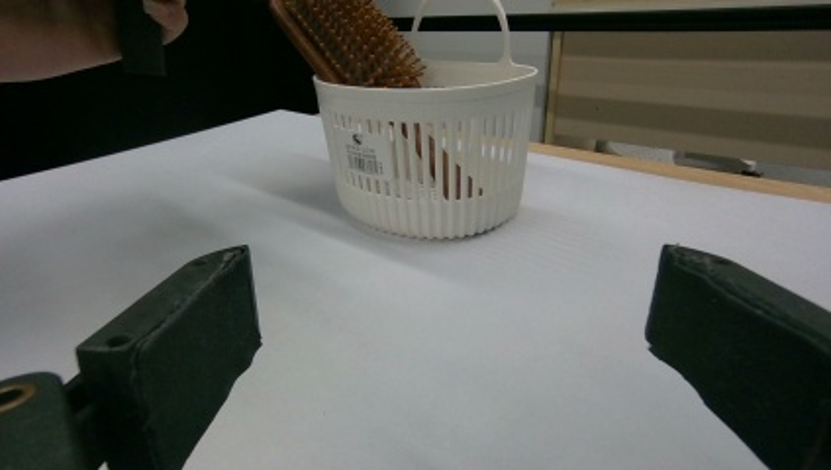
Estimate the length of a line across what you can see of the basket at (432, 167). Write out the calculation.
True size ≈ 14.8 cm
Edge pixels: (335, 181), (533, 96)
Size in pixels = √((533 − 335)² + (181 − 96)²) = 215 px
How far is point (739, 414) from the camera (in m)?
0.072
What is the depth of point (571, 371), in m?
0.186
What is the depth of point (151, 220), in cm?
34.4
